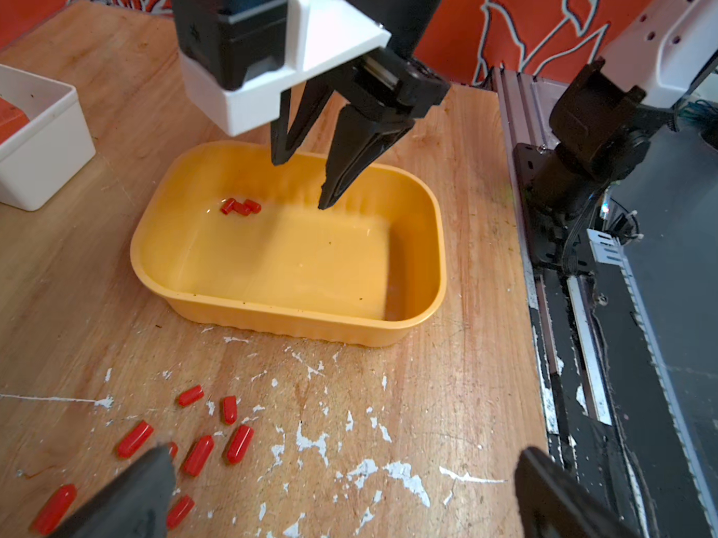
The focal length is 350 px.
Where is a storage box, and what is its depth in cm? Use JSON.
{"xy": [297, 270], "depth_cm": 34.2}
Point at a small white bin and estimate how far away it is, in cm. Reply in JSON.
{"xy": [34, 162], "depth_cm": 32.1}
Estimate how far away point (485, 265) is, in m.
0.376
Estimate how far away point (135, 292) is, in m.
0.311
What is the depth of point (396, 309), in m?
0.330
